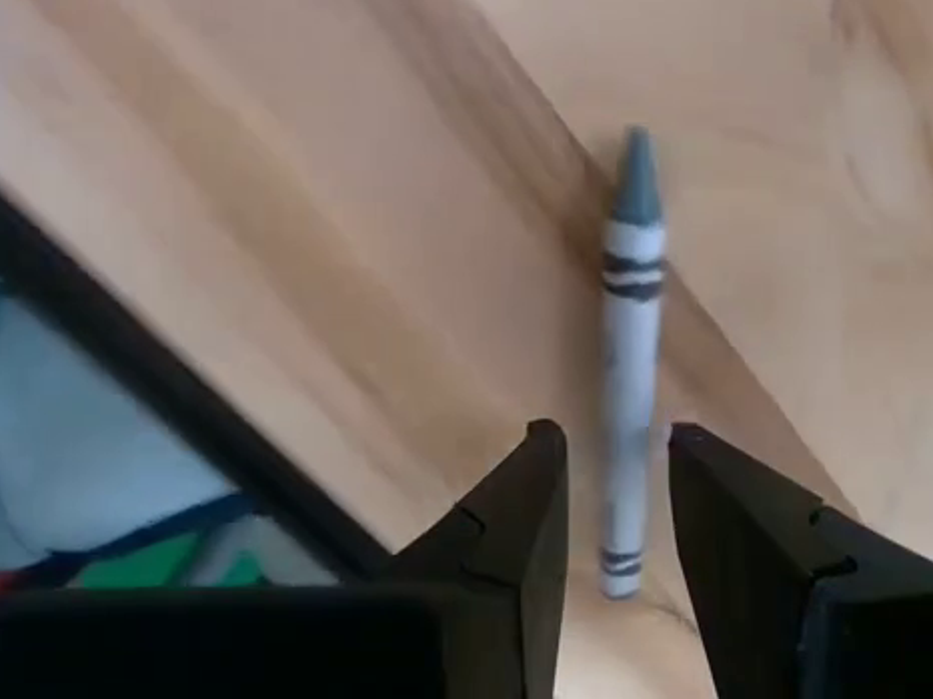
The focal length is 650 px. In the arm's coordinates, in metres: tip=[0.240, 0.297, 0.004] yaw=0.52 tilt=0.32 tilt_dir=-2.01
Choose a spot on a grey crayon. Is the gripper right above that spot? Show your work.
Grey crayon: pixel (625, 359)
Going straight down, the gripper lands at: (633, 433)
Error right in the image ≈ -0.002 m
Error up in the image ≈ 0.015 m
Image right, in the arm's axes = (cos(yaw), sin(yaw)) = (cos(0.52), sin(0.52)) = (0.868, 0.497)
Image up, in the arm's axes = (-sin(yaw), cos(yaw)) = (-0.497, 0.868)
Move = error right · image right + error up · image up = -0.002 · (0.868, 0.497) + 0.015 · (-0.497, 0.868) = (-0.009, 0.012) m
Goal = tip + move = (0.240, 0.297) + (-0.009, 0.012) = (0.231, 0.309) m
Distance to move = √((-0.009)² + 0.012²) = 0.015 m
Lined up (within 0.02 m)? 0.015 < 0.02, so yes
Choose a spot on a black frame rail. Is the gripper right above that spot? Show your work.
Black frame rail: pixel (151, 359)
Going straight down, the gripper lands at: (633, 433)
Error right in the image ≈ -0.102 m
Error up in the image ≈ -0.001 m
Image right, in the arm's axes = (cos(yaw), sin(yaw)) = (cos(0.52), sin(0.52)) = (0.868, 0.497)
Image up, in the arm's axes = (-sin(yaw), cos(yaw)) = (-0.497, 0.868)
Move = error right · image right + error up · image up = -0.102 · (0.868, 0.497) + (-0.001) · (-0.497, 0.868) = (-0.088, -0.052) m
Goal = tip + move = (0.240, 0.297) + (-0.088, -0.052) = (0.152, 0.245) m
Distance to move = √((-0.088)² + (-0.052)²) = 0.102 m
Lined up (within 0.02 m)? 0.102 ≥ 0.02, so no
